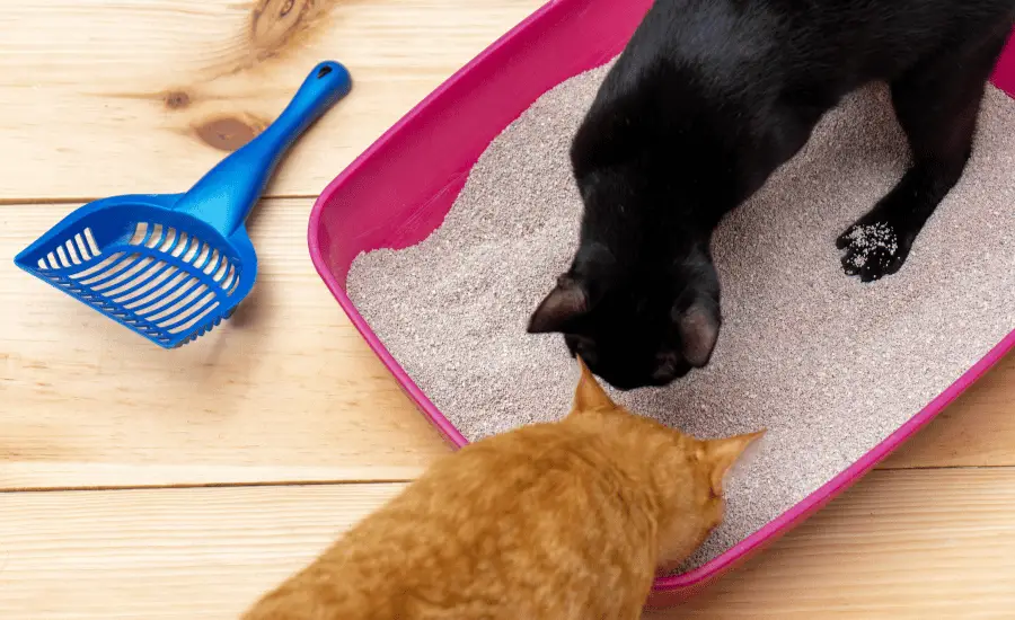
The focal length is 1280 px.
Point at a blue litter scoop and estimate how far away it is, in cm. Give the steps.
Location: (177, 235)
Edge pixels: (85, 302), (351, 86)
Size in the image = sqrt((351 - 85)^2 + (302 - 86)^2) = 343 px
Actual size ≈ 23.5 cm
Distance = focal length * actual size / size in the image = 1280 * 23.5 / 343 = 87.7 cm
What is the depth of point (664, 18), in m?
0.79
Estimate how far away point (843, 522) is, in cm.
83.1
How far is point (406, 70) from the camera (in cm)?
95.3
